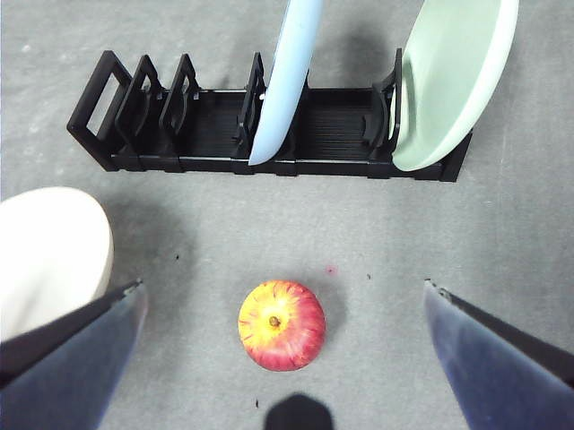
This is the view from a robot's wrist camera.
Looking at this photo, is the apple located at (280,325) farther from the camera than the rack located at (216,134)? (yes/no) Answer: No.
Distance, the spot at (442,305) to the spot at (239,415)? I need it in centimeters. Leave out the unit. Answer: 27.8
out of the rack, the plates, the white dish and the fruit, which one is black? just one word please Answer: rack
Checking: how far is the spot at (326,117) from the spot at (152,346)? I need it in centimeters. Leave out the unit. Answer: 30.7
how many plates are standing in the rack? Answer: there are two plates in the rack.
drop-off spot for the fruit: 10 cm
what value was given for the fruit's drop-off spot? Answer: 10 cm
Give the 3D distance separating the apple located at (280,325) and the rack located at (216,134). I need it in centimeters. Leave out the unit. Answer: 26.1
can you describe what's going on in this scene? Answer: a black rack sits on a grey surface, holding a light blue plate and a pale green one. a red and yellow apple lies in front of it, with a white rounded dish off to the left. parts of the gripper show at the lower edges.
